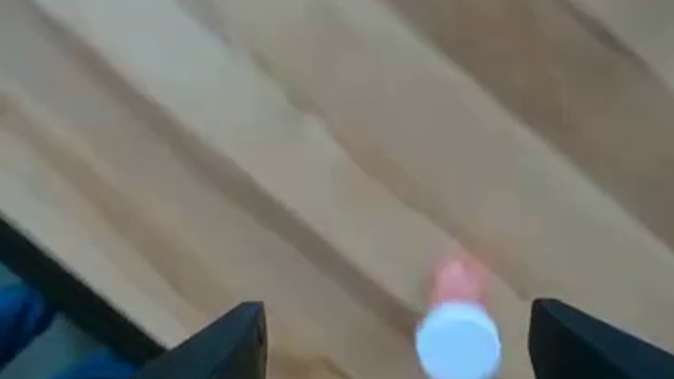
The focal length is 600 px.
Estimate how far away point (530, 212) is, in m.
0.247
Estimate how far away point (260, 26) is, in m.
0.241
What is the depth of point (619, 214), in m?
0.242
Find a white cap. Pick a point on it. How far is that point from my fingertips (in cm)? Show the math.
Where the fingertips would meet: pixel (409, 324), depth ≈ 10.9 cm
White cap: pixel (457, 339), depth ≈ 20.5 cm
Forward = object depth - fingertip depth = 20.5 - 10.9 = 9.6 cm
Right of the fingertips ≈ 2.6 cm
Down from the fingertips ≈ 2.1 cm
Distance = sqrt(forward^2 + right^2 + down^2) = sqrt(9.6^2 + 2.6^2 + 2.1^2) = 10.2 cm
